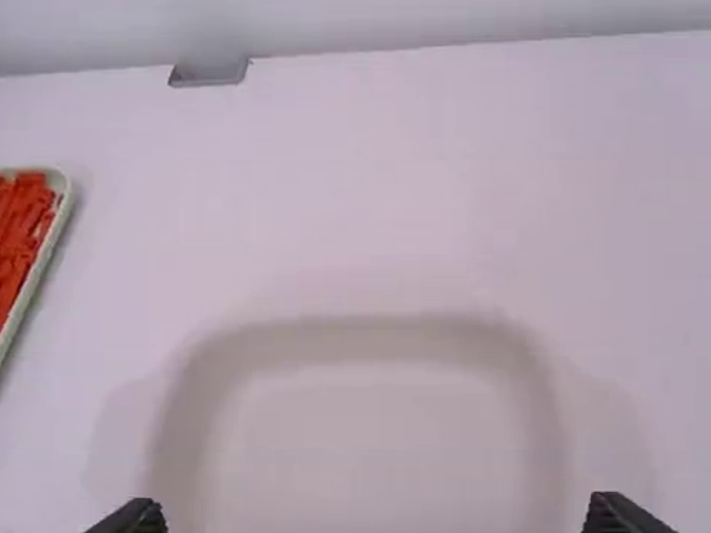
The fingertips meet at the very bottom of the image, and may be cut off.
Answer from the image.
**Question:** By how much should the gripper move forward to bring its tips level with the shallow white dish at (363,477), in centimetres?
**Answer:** ~15.2 centimetres.

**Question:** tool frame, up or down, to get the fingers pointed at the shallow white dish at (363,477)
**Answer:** Down.

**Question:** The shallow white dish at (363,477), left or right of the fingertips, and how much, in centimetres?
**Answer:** 0.6 centimetres left.

